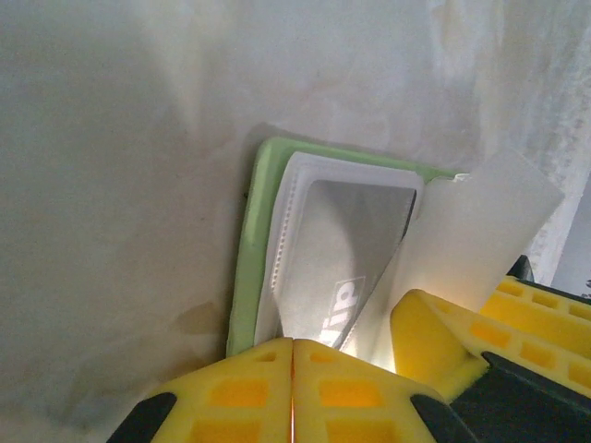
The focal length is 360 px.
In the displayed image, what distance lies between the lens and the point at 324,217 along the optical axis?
92mm

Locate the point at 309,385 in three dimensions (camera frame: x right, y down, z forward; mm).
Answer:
(4, 30, 67)

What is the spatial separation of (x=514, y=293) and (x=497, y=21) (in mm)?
105

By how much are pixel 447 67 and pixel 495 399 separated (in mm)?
102

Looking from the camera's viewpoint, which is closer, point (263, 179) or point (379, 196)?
point (263, 179)

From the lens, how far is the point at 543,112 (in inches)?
8.95

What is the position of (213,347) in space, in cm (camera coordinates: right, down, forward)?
(-1.7, 2.8, 8.2)

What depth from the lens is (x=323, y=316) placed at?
0.337 feet

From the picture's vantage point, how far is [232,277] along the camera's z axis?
8.0cm

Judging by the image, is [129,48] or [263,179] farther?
[263,179]

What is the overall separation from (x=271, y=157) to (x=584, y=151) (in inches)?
18.05

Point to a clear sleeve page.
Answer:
(480,231)

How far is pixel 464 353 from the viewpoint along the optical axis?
9.2 cm

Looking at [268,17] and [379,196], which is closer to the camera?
[268,17]

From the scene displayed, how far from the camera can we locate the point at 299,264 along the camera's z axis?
0.293 ft

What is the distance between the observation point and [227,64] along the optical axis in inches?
2.53

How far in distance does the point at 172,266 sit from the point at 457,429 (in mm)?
55

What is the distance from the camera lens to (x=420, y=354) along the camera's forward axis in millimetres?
110
